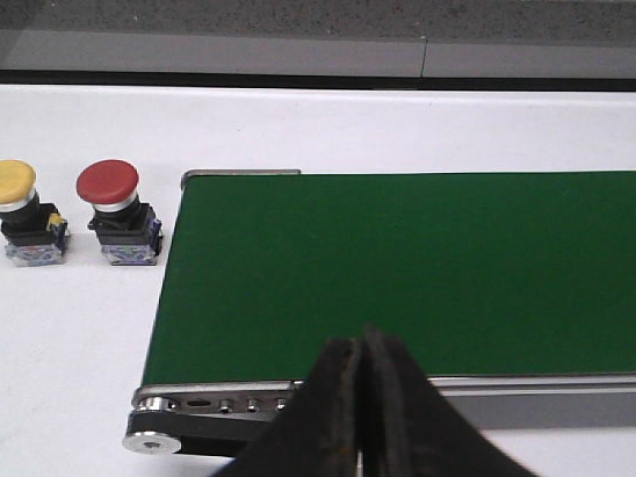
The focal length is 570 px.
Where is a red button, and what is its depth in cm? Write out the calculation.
Position in the image: (108, 181)
Edges: (77, 182), (137, 182)
Size in the image = 137 - 77 = 60 px
True size ~ 3.7 cm
Distance from the camera = focal length * true size / size in the image = 570 * 3.7 / 60 = 35.1 cm
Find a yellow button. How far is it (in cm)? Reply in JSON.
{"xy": [11, 179], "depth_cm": 36.6}
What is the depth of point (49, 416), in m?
0.34
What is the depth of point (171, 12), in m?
0.49
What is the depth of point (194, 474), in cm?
32.6
